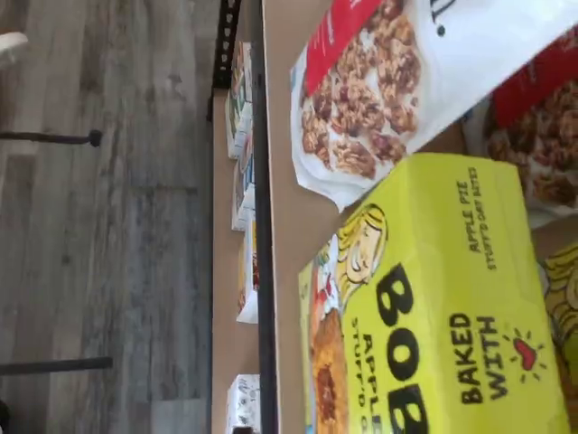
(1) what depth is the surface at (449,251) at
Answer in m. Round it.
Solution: 0.19 m.
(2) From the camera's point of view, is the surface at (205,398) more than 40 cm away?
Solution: Yes.
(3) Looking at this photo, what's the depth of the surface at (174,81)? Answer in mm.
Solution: 1256 mm.
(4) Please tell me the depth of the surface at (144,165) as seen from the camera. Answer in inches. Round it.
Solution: 45 in.
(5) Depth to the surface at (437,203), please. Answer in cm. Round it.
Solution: 20 cm.
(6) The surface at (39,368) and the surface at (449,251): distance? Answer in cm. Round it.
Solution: 95 cm.
